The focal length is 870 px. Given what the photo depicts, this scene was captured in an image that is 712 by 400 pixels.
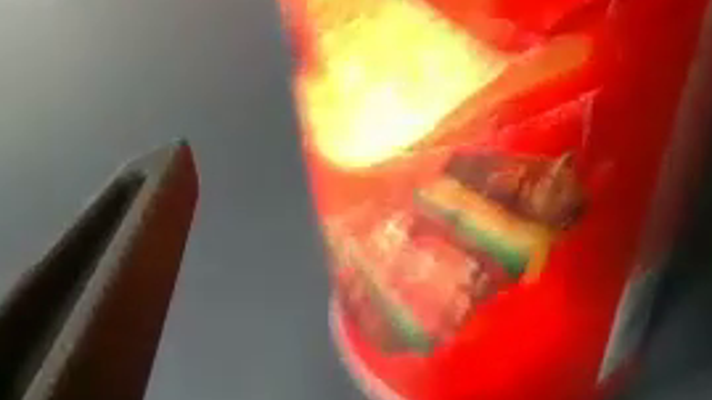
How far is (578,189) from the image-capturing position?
0.11 m

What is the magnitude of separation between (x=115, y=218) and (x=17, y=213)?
0.425 ft

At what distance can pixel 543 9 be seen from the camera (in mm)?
88

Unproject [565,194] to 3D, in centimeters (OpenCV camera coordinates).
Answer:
(2.8, -0.1, 11.1)

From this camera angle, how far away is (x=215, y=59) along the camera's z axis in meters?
0.26

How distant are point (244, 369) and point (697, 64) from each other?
5.00 inches

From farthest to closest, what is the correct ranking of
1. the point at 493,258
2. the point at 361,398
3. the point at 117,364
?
the point at 361,398 → the point at 493,258 → the point at 117,364

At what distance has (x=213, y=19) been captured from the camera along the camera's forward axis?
273 millimetres

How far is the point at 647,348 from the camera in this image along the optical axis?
189 mm

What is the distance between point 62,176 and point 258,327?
0.07 m

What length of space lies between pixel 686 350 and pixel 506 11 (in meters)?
0.13

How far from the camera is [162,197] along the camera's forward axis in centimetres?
11.3

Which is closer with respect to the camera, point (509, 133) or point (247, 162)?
point (509, 133)

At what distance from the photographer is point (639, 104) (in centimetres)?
9.9

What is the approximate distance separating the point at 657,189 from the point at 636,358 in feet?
0.21

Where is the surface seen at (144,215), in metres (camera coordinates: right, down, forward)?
(-0.025, 0.002, 0.107)

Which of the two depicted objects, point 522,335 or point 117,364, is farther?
point 522,335

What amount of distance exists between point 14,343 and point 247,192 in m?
0.14

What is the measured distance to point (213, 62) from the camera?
260 mm

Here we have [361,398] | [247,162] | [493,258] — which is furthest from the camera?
[247,162]

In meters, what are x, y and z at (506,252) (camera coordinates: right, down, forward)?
(0.022, 0.008, 0.122)

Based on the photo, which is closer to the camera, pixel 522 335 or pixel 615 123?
pixel 615 123

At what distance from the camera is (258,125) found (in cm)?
24.1
